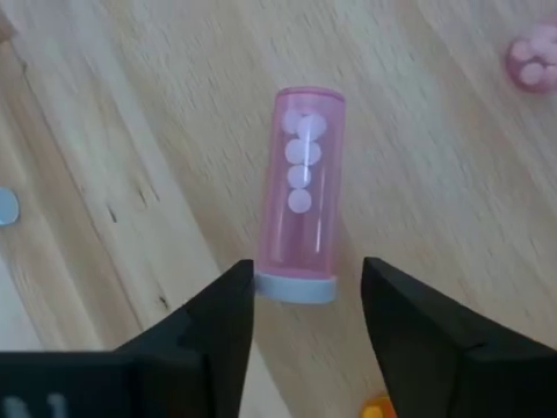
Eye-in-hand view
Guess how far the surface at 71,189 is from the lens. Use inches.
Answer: 11.1 inches
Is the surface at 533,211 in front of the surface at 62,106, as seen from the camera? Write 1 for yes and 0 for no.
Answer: 1
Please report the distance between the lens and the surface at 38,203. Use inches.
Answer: 11.1 inches
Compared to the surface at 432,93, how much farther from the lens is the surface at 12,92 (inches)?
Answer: 6.0 inches
